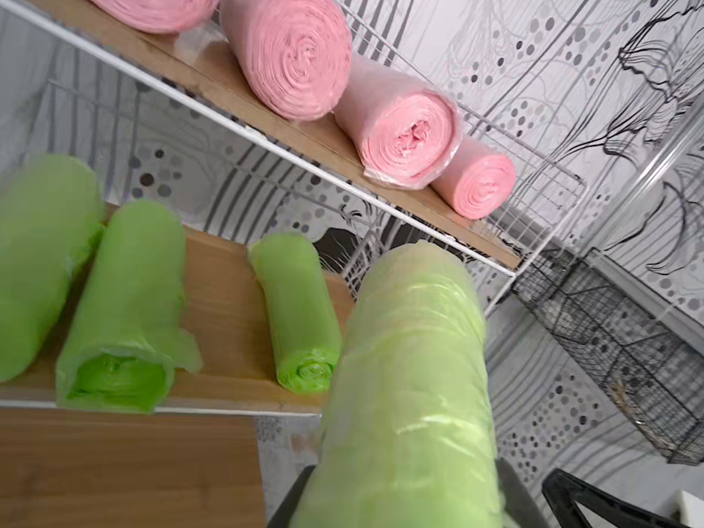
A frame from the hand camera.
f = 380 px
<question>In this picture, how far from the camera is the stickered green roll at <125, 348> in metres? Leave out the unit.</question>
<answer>0.176</answer>
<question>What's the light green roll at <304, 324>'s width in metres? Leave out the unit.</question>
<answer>0.049</answer>
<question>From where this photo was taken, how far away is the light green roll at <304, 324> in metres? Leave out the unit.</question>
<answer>0.279</answer>
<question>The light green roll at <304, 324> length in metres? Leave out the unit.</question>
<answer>0.139</answer>
